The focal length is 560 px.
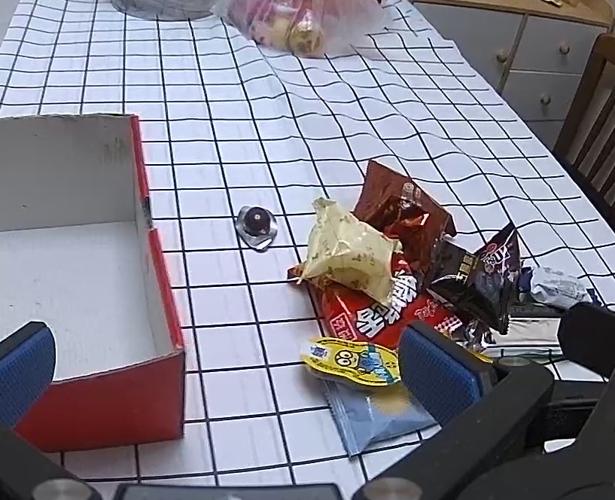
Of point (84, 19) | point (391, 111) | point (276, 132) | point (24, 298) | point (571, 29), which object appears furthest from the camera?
point (571, 29)

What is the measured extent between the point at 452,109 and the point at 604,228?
24.9cm

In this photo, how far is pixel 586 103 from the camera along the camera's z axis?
1193mm

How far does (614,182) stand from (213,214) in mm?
1055

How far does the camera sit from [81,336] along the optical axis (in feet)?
1.218

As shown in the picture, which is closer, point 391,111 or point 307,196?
point 307,196

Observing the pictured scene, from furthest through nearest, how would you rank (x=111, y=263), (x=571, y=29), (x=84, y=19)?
(x=571, y=29) → (x=84, y=19) → (x=111, y=263)

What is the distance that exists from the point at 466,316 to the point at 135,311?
25.4cm

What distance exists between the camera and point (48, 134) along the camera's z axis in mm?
374

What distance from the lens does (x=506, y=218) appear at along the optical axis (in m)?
0.553

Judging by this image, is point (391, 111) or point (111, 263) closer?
point (111, 263)

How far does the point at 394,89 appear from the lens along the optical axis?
698 millimetres

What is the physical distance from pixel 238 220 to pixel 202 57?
0.305 meters

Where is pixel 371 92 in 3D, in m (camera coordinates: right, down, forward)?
(0.083, -0.195, 0.685)

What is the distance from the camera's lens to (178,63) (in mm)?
660

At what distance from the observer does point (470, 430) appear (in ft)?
0.261

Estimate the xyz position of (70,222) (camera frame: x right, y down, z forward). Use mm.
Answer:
(-195, -21, 435)

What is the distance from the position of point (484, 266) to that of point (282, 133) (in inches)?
10.56

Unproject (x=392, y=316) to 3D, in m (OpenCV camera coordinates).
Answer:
(0.063, 0.049, 0.409)

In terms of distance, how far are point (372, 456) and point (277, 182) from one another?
27.7 cm

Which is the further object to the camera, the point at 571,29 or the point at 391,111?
the point at 571,29

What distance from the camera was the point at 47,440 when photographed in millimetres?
291

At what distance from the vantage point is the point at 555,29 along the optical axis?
1078 millimetres
